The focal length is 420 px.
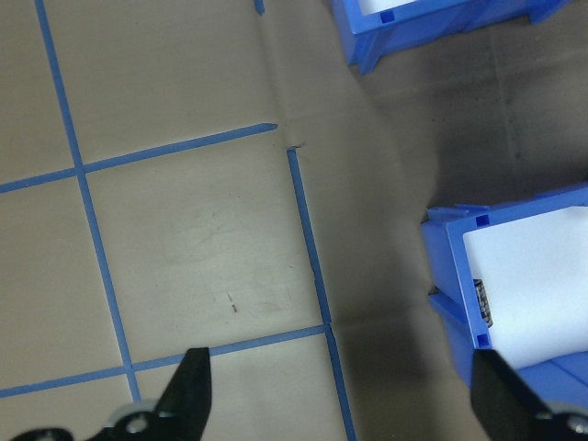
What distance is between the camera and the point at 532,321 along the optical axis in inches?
17.72

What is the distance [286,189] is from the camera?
0.47 metres

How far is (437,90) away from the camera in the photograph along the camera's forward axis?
18.05 inches

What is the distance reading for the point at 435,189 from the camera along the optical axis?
0.47m

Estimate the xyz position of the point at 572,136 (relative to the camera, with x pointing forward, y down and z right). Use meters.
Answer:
(0.457, -0.091, 0.296)

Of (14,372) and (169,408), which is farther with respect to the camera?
(14,372)

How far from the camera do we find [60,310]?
490 mm

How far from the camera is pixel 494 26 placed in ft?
1.48

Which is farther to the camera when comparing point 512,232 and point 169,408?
point 512,232

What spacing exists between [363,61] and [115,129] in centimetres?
28.0

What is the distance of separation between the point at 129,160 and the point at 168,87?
0.09m

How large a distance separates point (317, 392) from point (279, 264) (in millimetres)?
154

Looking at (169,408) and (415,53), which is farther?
(415,53)

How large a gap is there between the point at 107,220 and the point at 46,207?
0.07 meters

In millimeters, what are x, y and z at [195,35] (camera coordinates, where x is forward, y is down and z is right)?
(464, -203, -112)

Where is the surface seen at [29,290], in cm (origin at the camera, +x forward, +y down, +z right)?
(49.0, 8.1, -30.9)

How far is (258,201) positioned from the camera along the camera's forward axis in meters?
0.47

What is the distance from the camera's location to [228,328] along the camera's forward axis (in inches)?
19.09

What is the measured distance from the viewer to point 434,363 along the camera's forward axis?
1.571 feet

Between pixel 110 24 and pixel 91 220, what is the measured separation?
0.22 meters

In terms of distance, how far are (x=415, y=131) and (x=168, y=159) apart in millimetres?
274
